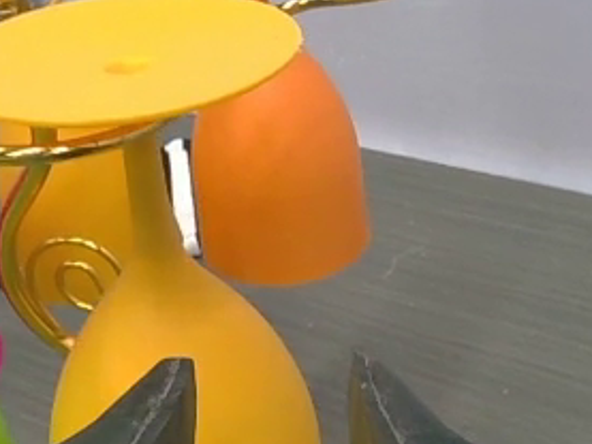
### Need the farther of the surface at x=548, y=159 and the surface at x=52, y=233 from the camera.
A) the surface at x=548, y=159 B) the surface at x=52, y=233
A

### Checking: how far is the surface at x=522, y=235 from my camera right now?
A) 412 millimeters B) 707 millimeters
B

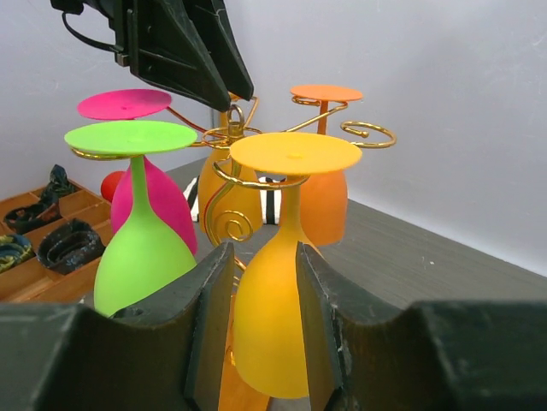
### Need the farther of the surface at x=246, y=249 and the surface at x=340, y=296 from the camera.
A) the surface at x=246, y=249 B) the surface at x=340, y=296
A

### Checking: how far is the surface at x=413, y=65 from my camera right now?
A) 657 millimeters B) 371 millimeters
A

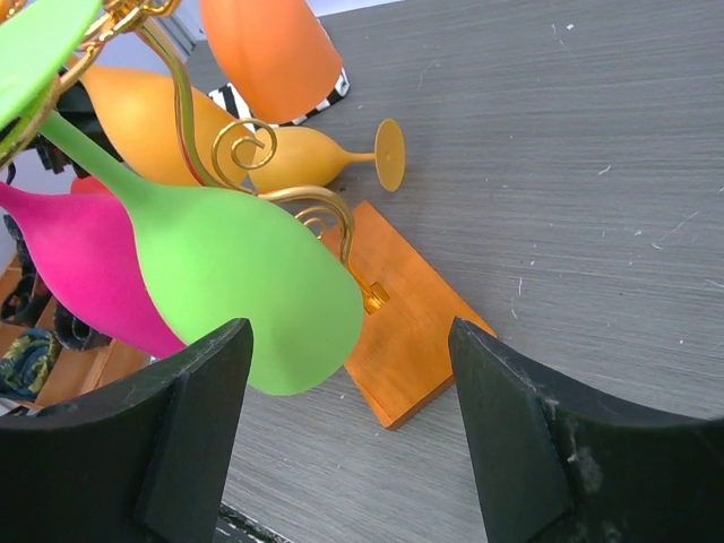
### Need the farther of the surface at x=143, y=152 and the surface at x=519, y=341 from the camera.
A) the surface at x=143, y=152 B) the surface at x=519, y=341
B

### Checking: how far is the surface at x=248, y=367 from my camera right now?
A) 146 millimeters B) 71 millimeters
A

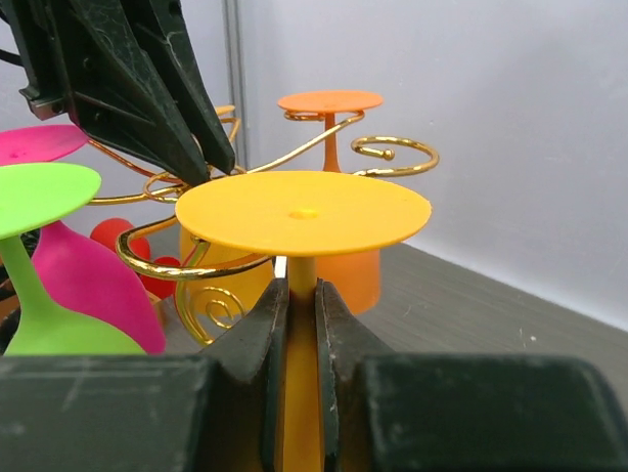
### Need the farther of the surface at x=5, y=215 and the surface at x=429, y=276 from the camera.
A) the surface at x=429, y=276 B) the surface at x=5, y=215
A

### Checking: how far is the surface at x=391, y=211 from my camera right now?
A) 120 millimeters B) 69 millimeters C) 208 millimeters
A

